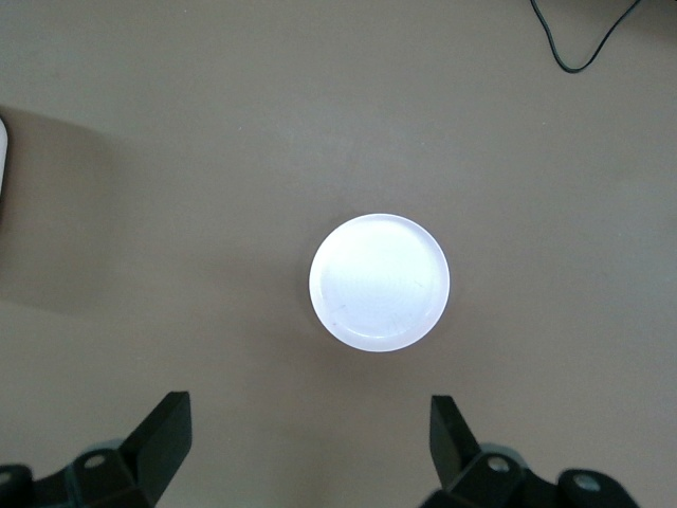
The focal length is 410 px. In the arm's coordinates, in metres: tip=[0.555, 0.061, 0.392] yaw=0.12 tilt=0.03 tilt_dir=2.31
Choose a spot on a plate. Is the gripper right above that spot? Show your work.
Plate: pixel (379, 283)
Going straight down, the gripper lands at: (336, 274)
Error right in the picture ≈ 0.058 m
Error up in the picture ≈ -0.013 m
Picture right, in the arm's axes = (cos(yaw), sin(yaw)) = (cos(0.12), sin(0.12)) = (0.993, 0.120)
Picture up, in the arm's axes = (-sin(yaw), cos(yaw)) = (-0.120, 0.993)
Move = error right × picture right + error up × picture up = 0.058 × (0.993, 0.120) + (-0.013) × (-0.120, 0.993) = (0.059, -0.006) m
Goal = tip + move = (0.555, 0.061) + (0.059, -0.006) = (0.614, 0.055) m
Distance to move = √(0.059² + (-0.006)²) = 0.059 m
Lined up (within 0.02 m)? 0.059 ≥ 0.02, so no
